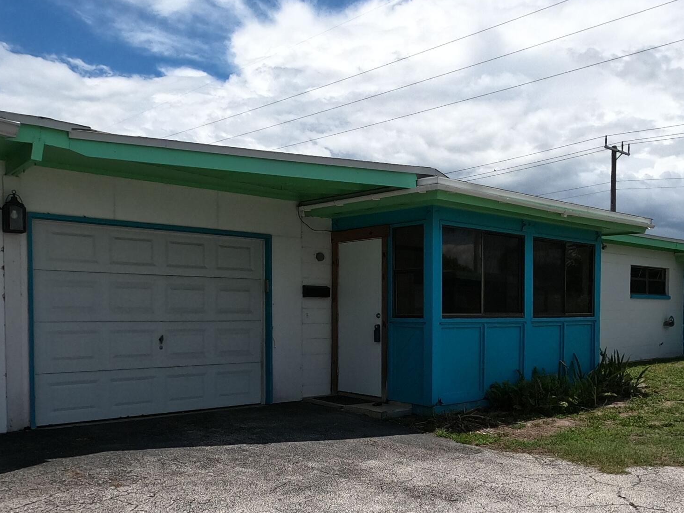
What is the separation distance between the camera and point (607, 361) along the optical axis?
11136 mm

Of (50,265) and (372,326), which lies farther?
(372,326)

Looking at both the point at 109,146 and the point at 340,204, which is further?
the point at 340,204

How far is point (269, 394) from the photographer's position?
31.5ft

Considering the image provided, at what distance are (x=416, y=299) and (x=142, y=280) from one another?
3236 mm

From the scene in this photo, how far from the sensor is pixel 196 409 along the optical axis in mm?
9024

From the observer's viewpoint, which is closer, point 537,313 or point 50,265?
point 50,265

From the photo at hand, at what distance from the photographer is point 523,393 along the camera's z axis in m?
9.17

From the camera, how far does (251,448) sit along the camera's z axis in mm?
6971

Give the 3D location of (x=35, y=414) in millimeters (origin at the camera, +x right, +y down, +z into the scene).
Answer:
(-3209, 1686, 7890)

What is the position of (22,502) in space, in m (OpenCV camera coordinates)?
(-2.22, 1.73, 5.18)

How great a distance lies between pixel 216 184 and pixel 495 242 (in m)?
3.63

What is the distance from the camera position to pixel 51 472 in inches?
237

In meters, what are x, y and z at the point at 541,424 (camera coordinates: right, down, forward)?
(2.40, 2.01, 8.50)

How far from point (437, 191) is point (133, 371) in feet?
13.3

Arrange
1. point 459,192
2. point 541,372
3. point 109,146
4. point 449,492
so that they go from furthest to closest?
1. point 541,372
2. point 459,192
3. point 109,146
4. point 449,492

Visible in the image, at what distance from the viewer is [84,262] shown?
8.33m

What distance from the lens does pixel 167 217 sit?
888 cm

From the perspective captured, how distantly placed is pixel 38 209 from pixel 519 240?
5.93 meters

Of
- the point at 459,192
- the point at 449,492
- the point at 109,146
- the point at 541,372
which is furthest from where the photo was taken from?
the point at 541,372

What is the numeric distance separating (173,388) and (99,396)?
34.6 inches

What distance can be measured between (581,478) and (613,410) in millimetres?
3820

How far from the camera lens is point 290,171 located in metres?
7.90
